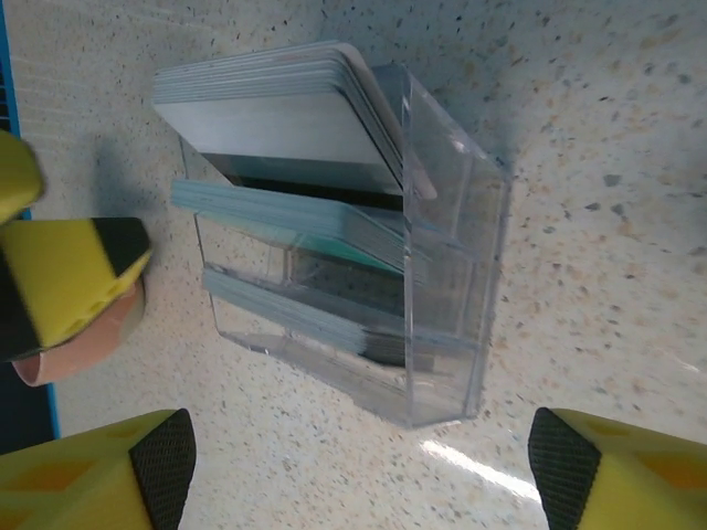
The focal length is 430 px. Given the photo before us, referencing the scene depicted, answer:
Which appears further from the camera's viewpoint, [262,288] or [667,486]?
[262,288]

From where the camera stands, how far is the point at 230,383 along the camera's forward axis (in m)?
0.278

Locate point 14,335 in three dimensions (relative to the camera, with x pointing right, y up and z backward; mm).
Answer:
(-138, -27, -174)

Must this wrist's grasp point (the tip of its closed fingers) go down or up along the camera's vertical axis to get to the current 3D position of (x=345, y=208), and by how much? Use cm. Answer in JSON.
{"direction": "up", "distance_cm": 5.0}

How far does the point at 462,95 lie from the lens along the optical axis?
0.495ft

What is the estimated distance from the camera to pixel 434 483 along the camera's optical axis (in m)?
0.184

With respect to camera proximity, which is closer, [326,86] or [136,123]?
[326,86]

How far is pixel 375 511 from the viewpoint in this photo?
21.0 cm

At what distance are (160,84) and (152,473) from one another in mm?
117

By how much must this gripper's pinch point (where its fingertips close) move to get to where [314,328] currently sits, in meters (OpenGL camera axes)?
(-0.014, 0.016, -0.041)

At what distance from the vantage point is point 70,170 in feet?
1.337

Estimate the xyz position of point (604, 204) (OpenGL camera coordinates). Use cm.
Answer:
(7.4, 1.9, -12.8)

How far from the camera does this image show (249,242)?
0.242 metres

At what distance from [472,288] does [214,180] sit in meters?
0.169

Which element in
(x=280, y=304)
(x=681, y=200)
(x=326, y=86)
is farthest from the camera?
(x=280, y=304)

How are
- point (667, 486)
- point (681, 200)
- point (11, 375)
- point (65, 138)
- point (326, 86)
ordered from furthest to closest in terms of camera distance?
1. point (11, 375)
2. point (65, 138)
3. point (681, 200)
4. point (326, 86)
5. point (667, 486)

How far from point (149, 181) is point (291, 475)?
8.70 inches

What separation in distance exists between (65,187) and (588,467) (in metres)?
0.492

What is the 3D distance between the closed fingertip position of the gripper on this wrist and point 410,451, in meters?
0.110

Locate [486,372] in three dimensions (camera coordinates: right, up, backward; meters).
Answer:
(0.049, -0.039, -0.161)

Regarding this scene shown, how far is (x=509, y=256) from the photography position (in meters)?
0.149

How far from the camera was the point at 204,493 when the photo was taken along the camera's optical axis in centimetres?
32.5

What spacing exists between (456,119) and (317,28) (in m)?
0.082

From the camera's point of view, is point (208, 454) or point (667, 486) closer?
point (667, 486)

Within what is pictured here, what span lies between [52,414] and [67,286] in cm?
58.6

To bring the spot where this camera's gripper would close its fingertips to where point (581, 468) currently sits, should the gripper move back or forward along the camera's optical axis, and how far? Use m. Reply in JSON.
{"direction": "back", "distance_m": 0.020}

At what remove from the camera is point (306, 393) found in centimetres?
23.0
